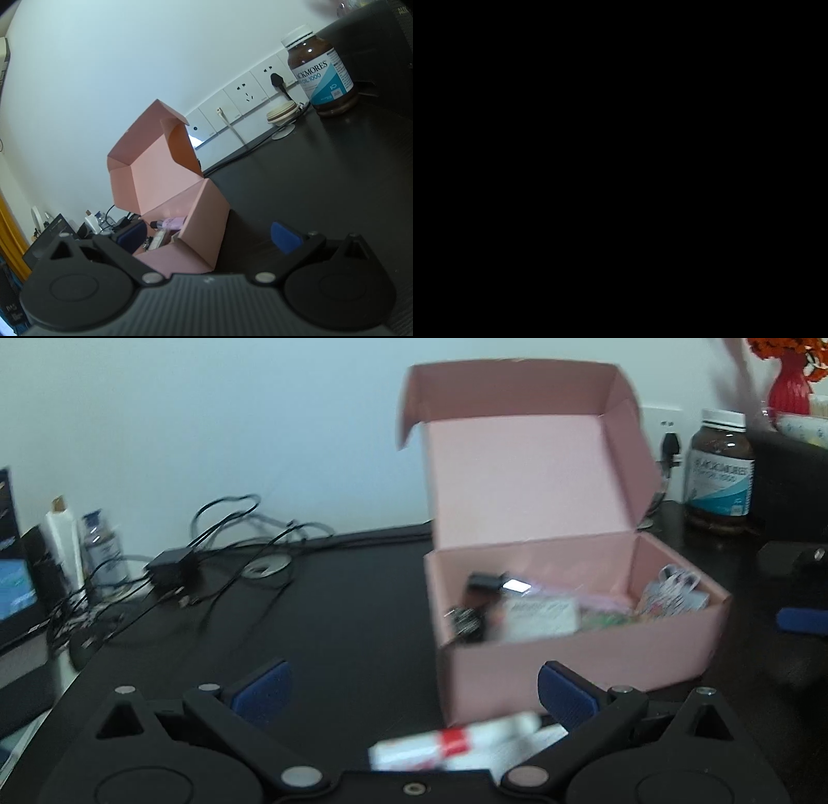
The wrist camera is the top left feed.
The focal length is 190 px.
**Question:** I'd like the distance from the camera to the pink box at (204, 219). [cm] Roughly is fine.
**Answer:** 21

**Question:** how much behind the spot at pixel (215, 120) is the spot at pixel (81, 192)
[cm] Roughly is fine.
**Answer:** 28

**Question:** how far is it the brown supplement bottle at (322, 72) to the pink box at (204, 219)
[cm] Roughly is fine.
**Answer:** 29

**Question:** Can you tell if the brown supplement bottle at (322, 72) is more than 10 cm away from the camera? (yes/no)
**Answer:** yes

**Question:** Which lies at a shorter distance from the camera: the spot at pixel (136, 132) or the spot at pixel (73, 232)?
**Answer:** spot at pixel (136, 132)

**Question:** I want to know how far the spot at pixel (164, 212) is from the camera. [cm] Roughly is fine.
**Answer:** 33

